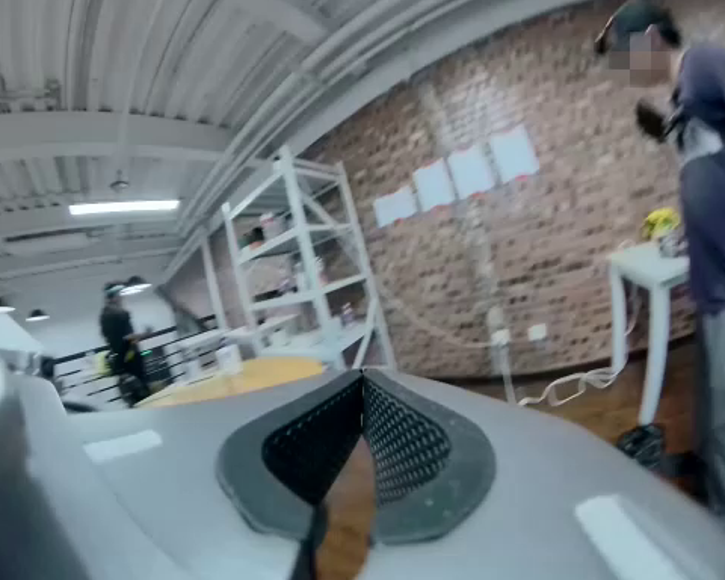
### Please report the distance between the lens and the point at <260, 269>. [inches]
About 105.9 in

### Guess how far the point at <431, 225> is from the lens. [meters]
About 1.432 m

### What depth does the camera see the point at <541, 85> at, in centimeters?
About 79.9 cm

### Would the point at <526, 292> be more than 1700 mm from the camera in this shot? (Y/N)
N

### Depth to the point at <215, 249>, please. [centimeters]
About 339.2 cm

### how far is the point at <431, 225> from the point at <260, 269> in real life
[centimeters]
About 213.7 cm

